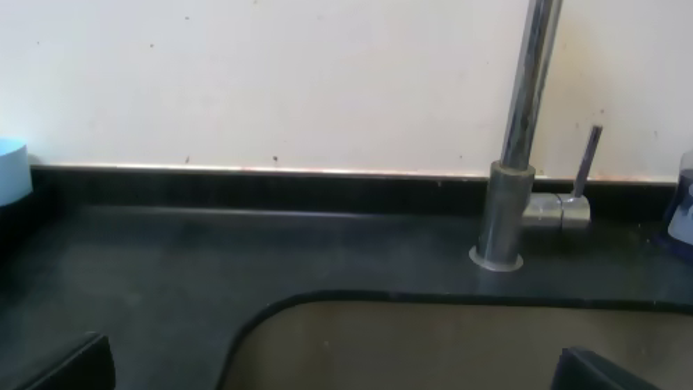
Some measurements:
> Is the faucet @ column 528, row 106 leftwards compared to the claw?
no
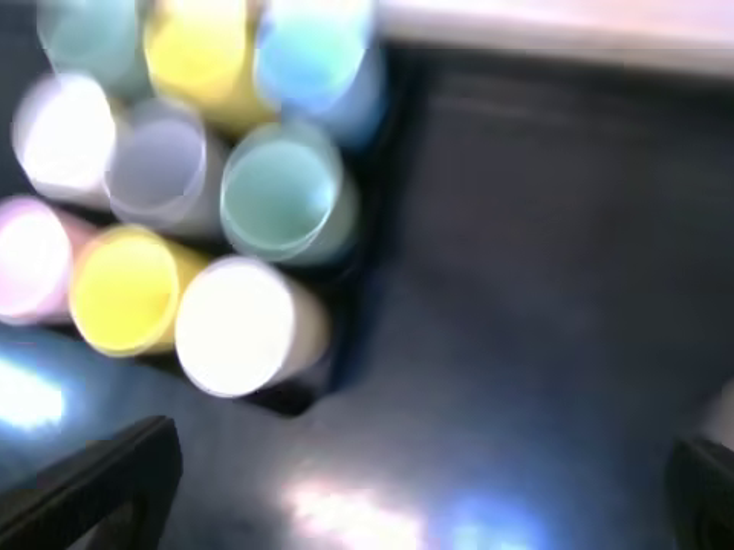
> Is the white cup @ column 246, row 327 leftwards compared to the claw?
yes
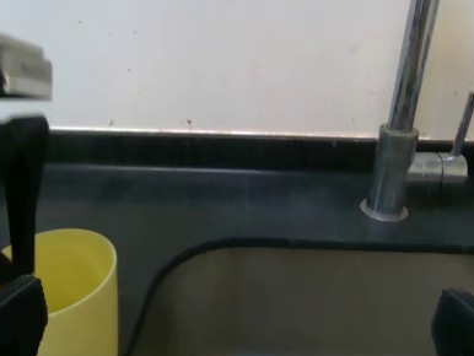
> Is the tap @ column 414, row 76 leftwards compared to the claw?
no
